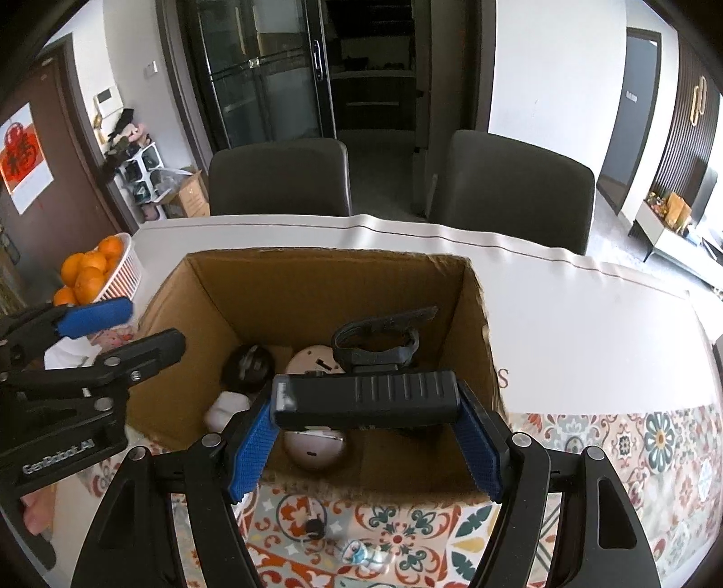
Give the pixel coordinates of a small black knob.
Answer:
(312, 526)

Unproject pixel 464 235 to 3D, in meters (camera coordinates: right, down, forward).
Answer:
(0.162, -0.124, 0.425)

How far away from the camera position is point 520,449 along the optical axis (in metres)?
0.065

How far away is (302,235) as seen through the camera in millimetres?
451

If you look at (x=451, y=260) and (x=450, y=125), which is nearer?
(x=451, y=260)

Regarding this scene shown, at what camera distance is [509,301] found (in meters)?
0.342

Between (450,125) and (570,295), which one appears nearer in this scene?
(570,295)

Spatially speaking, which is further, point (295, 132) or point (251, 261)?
point (295, 132)

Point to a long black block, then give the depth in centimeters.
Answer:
(366, 398), 9.5 centimeters

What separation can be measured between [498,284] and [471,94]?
1080 millimetres

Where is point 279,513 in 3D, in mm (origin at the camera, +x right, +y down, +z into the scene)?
(-83, 194, 207)

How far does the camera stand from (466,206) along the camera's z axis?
0.564 m

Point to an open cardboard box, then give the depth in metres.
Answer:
(474, 316), 0.160 metres

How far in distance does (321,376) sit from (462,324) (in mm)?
122

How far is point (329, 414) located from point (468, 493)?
82 millimetres

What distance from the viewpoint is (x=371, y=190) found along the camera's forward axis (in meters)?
1.841

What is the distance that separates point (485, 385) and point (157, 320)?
23.0 cm

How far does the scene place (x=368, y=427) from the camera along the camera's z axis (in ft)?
0.313

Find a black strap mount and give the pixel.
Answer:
(374, 339)

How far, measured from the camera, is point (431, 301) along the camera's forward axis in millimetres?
210

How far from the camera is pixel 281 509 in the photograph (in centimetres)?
21.0
